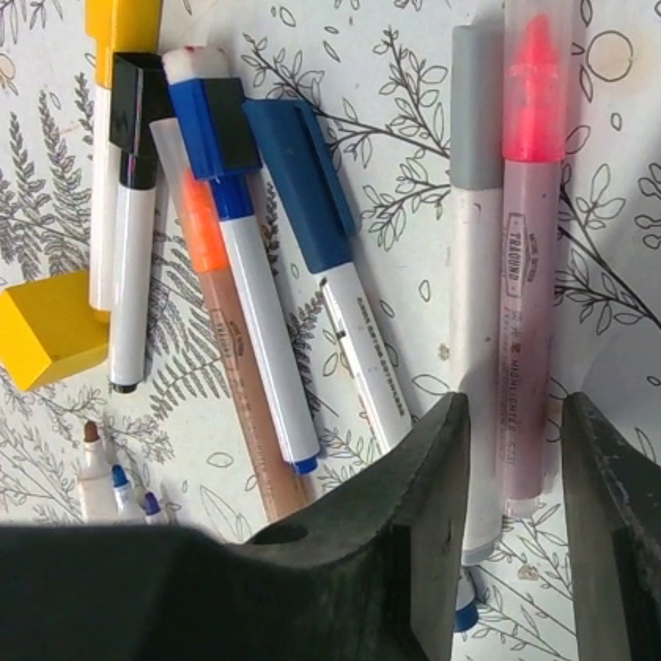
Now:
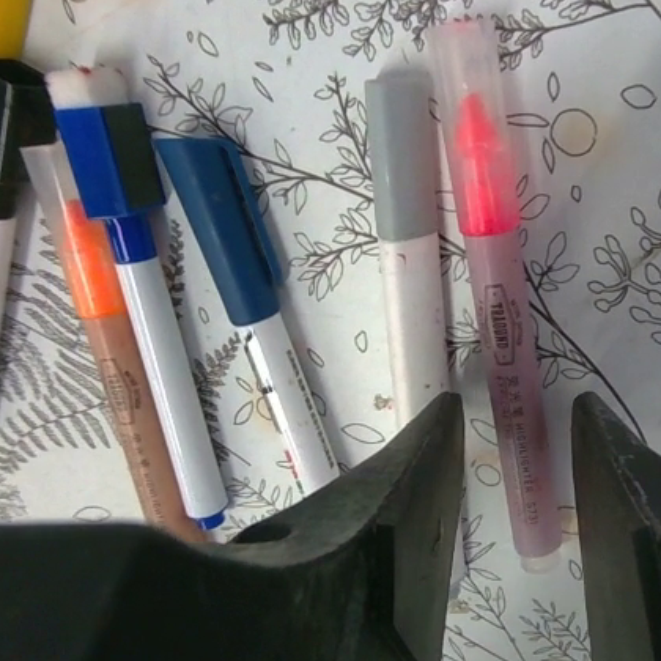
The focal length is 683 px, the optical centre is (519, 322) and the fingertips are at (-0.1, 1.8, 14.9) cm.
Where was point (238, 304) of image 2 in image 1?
[312, 252]
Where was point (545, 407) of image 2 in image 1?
[599, 357]
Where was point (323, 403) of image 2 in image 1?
[396, 354]
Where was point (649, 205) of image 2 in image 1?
out of view
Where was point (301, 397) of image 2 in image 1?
[370, 343]
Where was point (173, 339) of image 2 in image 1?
[270, 292]
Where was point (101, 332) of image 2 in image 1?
[211, 285]
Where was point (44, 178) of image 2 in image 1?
[166, 148]
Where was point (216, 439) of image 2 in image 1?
[309, 390]
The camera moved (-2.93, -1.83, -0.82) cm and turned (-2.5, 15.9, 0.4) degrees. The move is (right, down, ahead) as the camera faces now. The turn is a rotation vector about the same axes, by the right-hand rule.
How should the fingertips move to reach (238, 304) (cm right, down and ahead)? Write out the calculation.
Same point in image 1: (312, 252)
Lens distortion: small
With the camera's turn undone = (312, 252) rotated by (2.5, -15.9, -0.4) degrees = (77, 212)
Disparity in x = 77 - 238 = -161 px
Pixels from centre = 77 - 519 = -442 px
Depth = (focal length * move right - pixels from centre * move ahead) / disparity = (683 * (-2.93) - (-442) * (-0.82)) / (-161) = (-2001.19 - 362.44) / (-161) = -2363.63 / (-161) = 14.7 cm
Right of the camera = (x - centre x) * depth / focal length = (238 - 519) * 14.7 / 683 = -6.0 cm
Down from the camera = (y - centre y) * depth / focal length = (304 - 322) * 14.7 / 683 = -0.4 cm
From the fingertips = (right, down, depth) - fingertips = (-6.0, -0.4, 14.7) - (-0.1, 1.8, 14.9) = (-5.9, -2.2, -0.2) cm
Would the fingertips close on that exact spot? no
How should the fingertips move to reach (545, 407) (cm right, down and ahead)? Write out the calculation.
Same point in image 1: (599, 357)
Lens distortion: small
With the camera's turn undone = (599, 357) rotated by (2.5, -15.9, -0.4) degrees = (408, 327)
Disparity in x = 408 - 545 = -137 px
Pixels from centre = 408 - 519 = -111 px
Depth = (focal length * move right - pixels from centre * move ahead) / disparity = (683 * (-2.93) - (-111) * (-0.82)) / (-137) = (-2001.19 - 91.02) / (-137) = -2092.21 / (-137) = 15.3 cm
Right of the camera = (x - centre x) * depth / focal length = (545 - 519) * 15.3 / 683 = 0.6 cm
Down from the camera = (y - centre y) * depth / focal length = (407 - 322) * 15.3 / 683 = 1.9 cm
From the fingertips = (right, down, depth) - fingertips = (0.6, 1.9, 15.3) - (-0.1, 1.8, 14.9) = (0.7, 0.1, 0.4) cm
Would the fingertips close on that exact spot? yes
